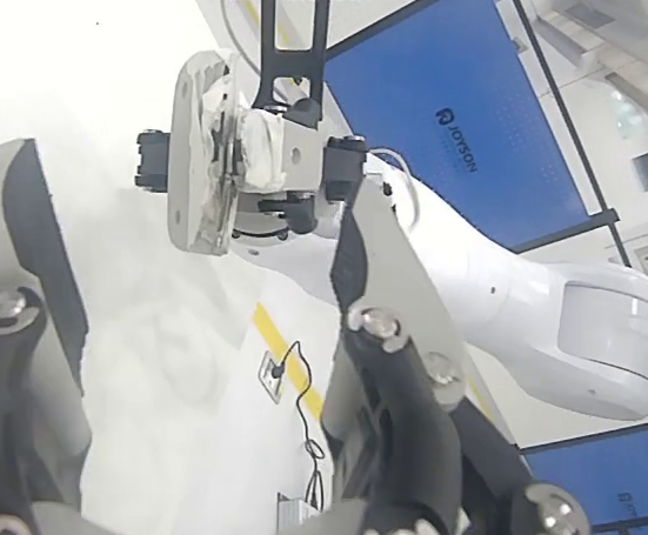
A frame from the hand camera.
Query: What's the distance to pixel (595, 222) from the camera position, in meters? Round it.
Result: Approx. 2.95 meters.
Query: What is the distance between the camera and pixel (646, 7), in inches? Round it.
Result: Approx. 252 inches.
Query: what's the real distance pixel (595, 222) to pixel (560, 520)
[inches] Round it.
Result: Approx. 124 inches.
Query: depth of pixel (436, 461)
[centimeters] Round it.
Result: Approx. 8 centimeters.
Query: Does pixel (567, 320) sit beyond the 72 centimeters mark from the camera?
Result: No.
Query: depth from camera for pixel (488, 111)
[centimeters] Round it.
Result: Approx. 277 centimeters.
